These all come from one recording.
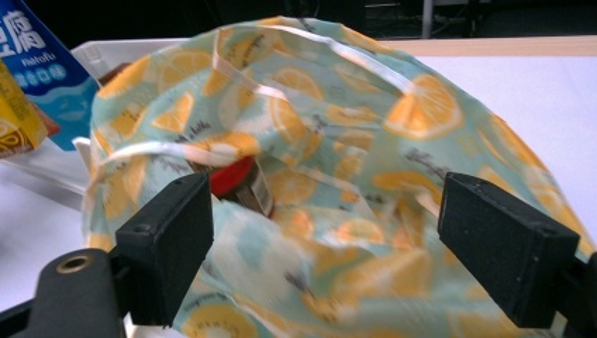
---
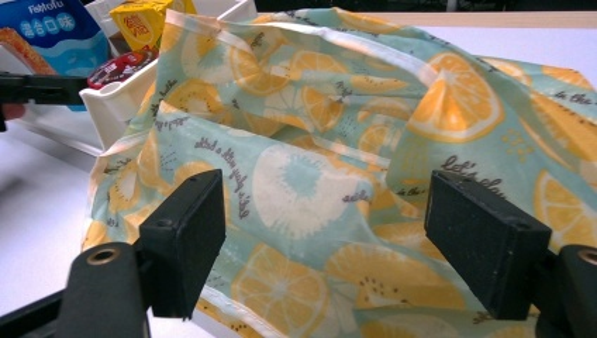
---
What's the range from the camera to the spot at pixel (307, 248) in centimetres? 11.3
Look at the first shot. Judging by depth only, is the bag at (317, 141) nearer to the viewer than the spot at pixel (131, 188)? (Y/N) N
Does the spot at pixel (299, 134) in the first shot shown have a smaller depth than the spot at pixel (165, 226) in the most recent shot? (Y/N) N
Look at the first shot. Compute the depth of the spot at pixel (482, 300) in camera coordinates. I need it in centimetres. 12.0
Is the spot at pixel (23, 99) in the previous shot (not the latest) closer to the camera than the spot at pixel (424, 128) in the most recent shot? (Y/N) N
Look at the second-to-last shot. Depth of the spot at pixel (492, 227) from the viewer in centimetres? 7.4
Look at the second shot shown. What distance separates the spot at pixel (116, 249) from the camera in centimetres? 6.3
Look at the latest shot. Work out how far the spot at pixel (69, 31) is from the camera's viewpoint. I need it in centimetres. 31.3
